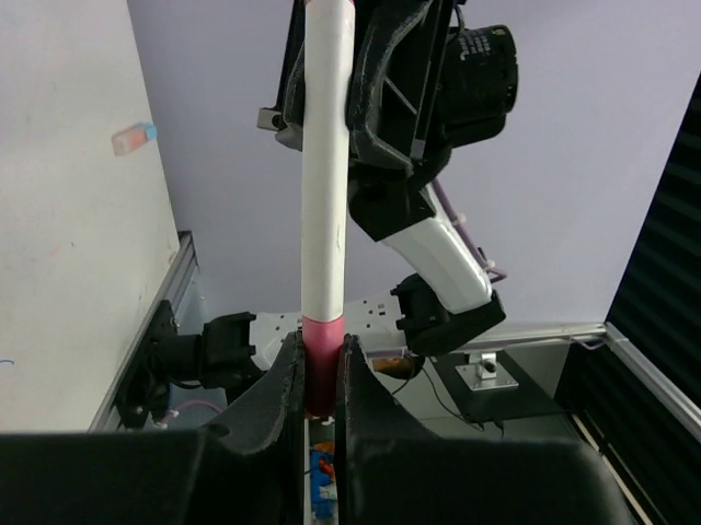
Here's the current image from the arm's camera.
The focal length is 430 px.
<question>Between the surface at column 274, row 253 and the surface at column 586, row 373, what's closest to the camera?</question>
<answer>The surface at column 274, row 253</answer>
<question>What's the distance from my viewpoint to the surface at column 388, row 189, in centimeters?</question>
<answer>33.1 cm</answer>
<question>Taking depth into account, what's the distance between the surface at column 586, row 373 and the surface at column 84, row 111, in centimeters?</question>
<answer>281.4 cm</answer>
<question>Who's farther from the camera here, the surface at column 470, row 56 or the surface at column 274, row 232?</question>
<answer>The surface at column 274, row 232</answer>
